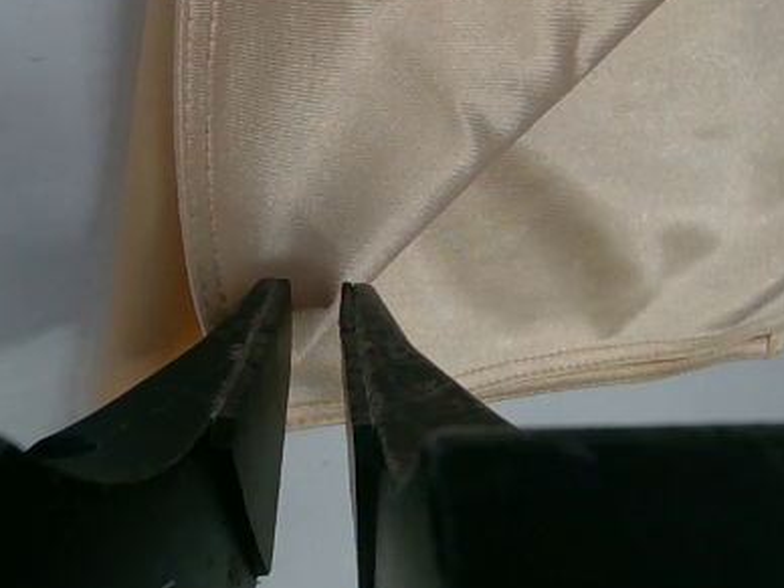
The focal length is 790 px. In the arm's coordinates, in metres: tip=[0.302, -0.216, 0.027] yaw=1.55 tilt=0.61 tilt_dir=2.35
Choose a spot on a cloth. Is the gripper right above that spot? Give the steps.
Cloth: at (562, 27)
Going straight down, the gripper lands at: (291, 268)
Offset right in the image ≈ 0.061 m
Offset up in the image ≈ 0.042 m
Image right, in the arm's axes = (cos(yaw), sin(yaw)) = (cos(1.55), sin(1.55)) = (0.021, 1.000)
Image up, in the arm's axes = (-sin(yaw), cos(yaw)) = (-1.000, 0.021)
Move = offset right × image right + offset up × image up = 0.061 × (0.021, 1.000) + 0.042 × (-1.000, 0.021) = (-0.041, 0.062) m
Target = tip + move = (0.302, -0.216) + (-0.041, 0.062) = (0.261, -0.154) m
Length of the move = √((-0.041)² + 0.062²) = 0.074 m
Lined up (within 0.02 m)? 0.074 ≥ 0.02, so no
